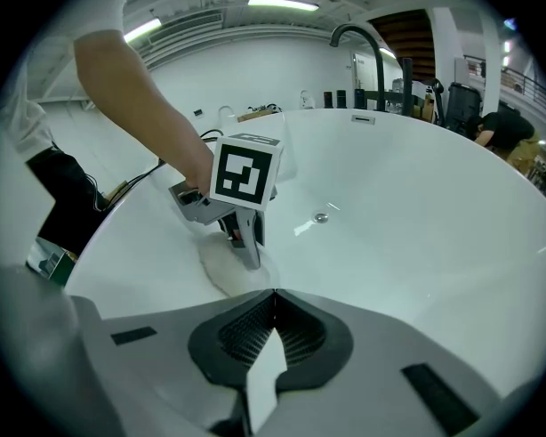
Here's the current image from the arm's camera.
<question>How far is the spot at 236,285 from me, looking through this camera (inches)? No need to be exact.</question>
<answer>8</answer>
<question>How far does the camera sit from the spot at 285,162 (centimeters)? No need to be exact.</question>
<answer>97</answer>
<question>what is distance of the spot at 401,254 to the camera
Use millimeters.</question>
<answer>347</answer>
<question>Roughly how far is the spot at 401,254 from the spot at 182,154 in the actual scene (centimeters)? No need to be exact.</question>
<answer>63</answer>
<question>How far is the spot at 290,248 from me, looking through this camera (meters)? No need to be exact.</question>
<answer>0.56</answer>
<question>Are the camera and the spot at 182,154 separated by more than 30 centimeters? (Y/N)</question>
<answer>N</answer>
